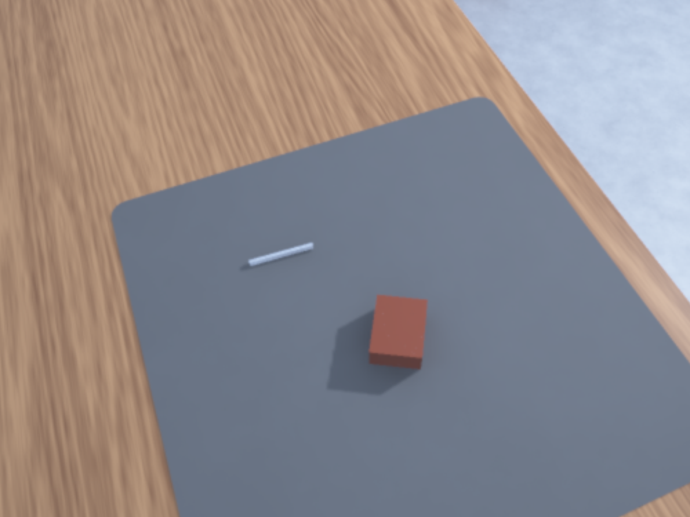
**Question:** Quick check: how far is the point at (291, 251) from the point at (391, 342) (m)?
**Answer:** 0.093

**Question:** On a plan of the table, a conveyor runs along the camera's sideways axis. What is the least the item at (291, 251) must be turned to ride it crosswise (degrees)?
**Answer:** 76

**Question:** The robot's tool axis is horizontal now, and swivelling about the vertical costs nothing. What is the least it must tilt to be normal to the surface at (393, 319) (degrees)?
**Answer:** 90

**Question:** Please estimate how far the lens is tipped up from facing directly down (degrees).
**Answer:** 34

